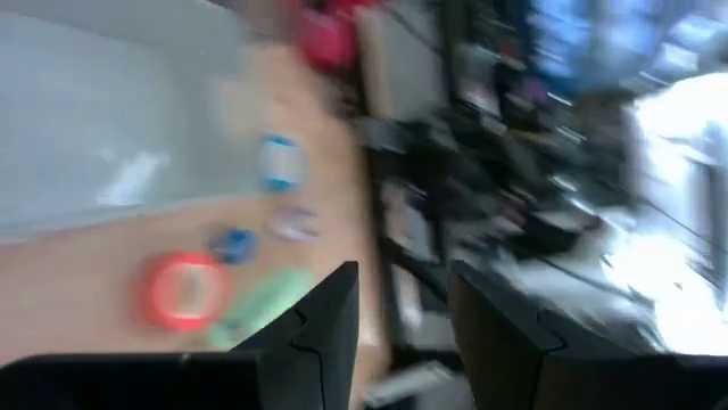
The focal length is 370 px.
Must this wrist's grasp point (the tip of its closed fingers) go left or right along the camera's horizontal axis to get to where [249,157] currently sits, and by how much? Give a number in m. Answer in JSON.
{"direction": "left", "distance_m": 0.106}

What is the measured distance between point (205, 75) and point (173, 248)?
14.6cm

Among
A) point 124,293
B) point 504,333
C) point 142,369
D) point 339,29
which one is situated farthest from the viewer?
point 339,29

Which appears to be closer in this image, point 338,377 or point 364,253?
point 338,377

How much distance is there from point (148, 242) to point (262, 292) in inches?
5.40

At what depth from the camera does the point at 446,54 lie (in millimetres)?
878

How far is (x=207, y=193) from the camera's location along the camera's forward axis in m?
0.314

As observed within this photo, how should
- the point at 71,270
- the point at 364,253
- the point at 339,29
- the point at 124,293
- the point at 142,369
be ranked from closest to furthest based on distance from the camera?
1. the point at 142,369
2. the point at 71,270
3. the point at 124,293
4. the point at 339,29
5. the point at 364,253

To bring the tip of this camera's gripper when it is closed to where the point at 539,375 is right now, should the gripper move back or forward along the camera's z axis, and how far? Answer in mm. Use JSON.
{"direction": "back", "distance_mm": 51}

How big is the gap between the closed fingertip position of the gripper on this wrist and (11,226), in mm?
237

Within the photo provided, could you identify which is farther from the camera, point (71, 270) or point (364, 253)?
point (364, 253)

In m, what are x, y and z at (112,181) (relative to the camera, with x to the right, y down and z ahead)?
(-0.183, -0.020, 0.263)

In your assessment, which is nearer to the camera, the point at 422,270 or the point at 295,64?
the point at 295,64

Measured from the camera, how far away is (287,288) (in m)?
0.379

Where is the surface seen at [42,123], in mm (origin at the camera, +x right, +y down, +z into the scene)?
(-203, -53, 228)

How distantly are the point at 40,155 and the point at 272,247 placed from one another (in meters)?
0.228

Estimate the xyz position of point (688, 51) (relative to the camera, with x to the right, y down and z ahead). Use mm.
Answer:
(1120, -546, 1270)

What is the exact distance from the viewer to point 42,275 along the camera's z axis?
0.224 m

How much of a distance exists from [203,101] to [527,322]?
31.4cm

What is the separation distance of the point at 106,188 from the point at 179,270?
0.078 m

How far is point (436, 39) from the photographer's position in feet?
2.880

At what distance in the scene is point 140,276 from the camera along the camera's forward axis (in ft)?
0.912

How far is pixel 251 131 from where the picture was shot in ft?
0.992

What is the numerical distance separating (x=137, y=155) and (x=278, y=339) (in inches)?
10.95

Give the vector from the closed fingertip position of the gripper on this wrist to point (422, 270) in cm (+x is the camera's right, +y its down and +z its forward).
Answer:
(8.8, 8.9, 54.0)

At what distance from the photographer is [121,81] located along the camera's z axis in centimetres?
27.3

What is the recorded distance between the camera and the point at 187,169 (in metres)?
0.318
